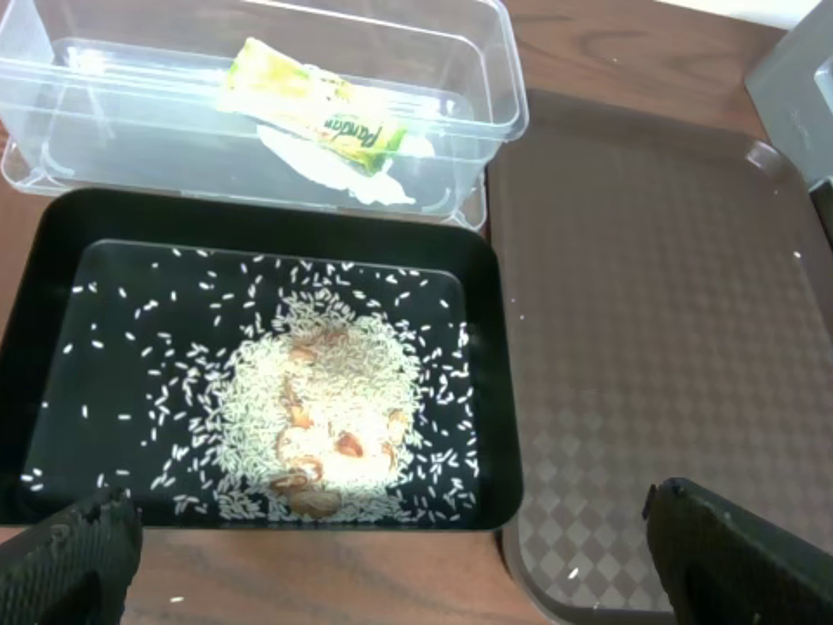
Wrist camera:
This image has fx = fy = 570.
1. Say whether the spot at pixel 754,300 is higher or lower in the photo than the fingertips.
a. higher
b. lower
a
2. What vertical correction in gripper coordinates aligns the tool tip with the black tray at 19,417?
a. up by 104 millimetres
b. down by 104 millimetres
b
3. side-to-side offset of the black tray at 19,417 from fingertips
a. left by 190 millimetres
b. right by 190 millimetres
a
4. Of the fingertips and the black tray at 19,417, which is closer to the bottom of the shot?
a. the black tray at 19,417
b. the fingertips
b
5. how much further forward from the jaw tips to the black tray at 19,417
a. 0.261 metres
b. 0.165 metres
b
